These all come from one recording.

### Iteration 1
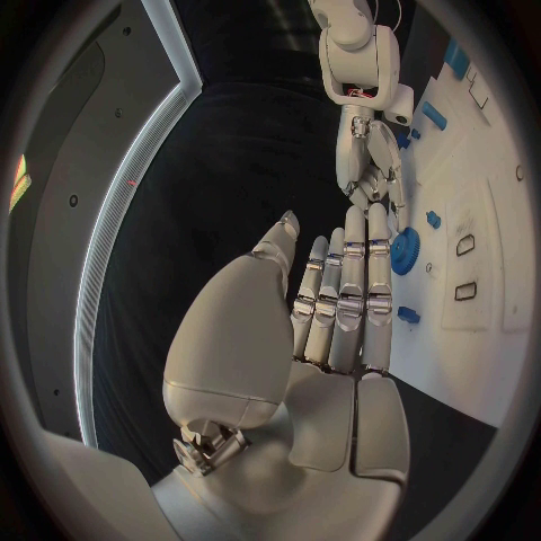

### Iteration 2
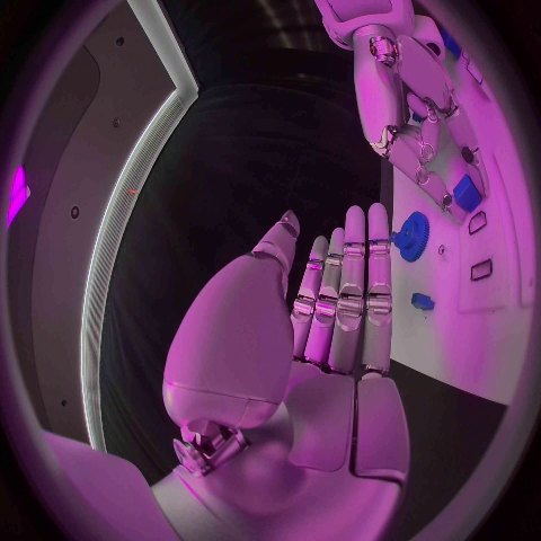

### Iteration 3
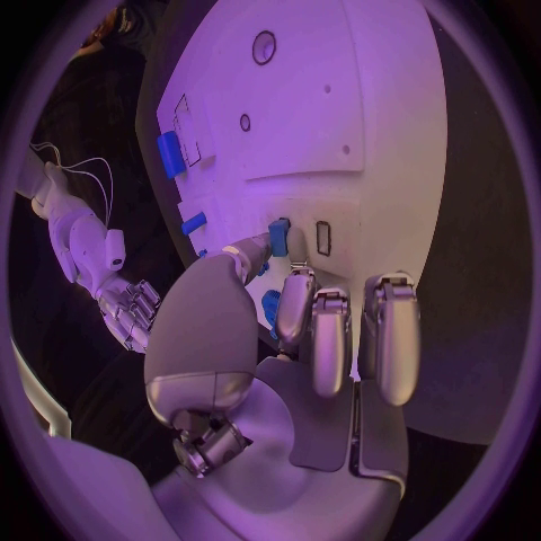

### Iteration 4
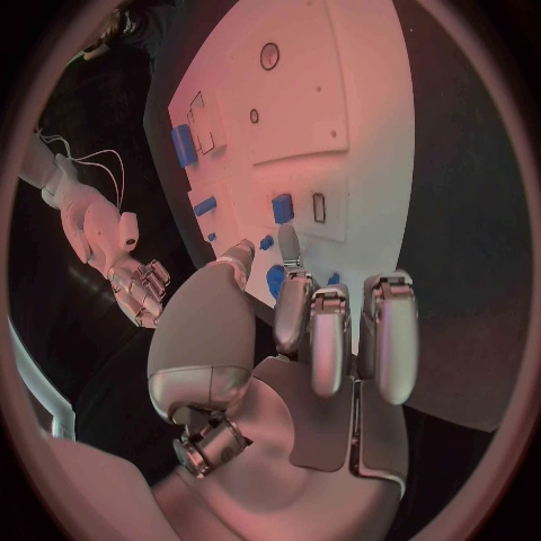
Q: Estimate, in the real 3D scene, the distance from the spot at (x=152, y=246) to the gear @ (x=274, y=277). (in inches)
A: 39.8 inches
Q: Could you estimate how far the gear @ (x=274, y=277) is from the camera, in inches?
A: 9.2 inches
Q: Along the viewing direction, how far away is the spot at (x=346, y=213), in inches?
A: 5.0 inches
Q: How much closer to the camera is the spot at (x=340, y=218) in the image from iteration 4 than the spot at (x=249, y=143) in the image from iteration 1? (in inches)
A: 23.8 inches
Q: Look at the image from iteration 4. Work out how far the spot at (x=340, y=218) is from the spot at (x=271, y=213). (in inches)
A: 3.4 inches
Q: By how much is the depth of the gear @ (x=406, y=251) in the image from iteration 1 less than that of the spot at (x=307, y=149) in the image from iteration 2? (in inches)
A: 19.1 inches
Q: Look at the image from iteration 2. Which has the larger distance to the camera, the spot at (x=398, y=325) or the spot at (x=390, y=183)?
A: The spot at (x=390, y=183)
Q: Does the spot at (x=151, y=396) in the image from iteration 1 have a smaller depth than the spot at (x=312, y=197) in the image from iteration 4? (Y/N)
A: N
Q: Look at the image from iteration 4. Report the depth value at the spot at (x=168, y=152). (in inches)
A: 12.3 inches
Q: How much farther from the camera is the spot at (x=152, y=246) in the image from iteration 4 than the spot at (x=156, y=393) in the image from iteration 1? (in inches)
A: 11.8 inches
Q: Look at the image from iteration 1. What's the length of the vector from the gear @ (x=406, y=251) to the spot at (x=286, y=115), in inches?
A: 36.7 inches
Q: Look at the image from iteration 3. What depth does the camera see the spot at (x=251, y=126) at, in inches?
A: 4.1 inches
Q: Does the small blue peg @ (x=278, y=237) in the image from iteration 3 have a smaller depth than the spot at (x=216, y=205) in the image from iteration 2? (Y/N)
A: Y
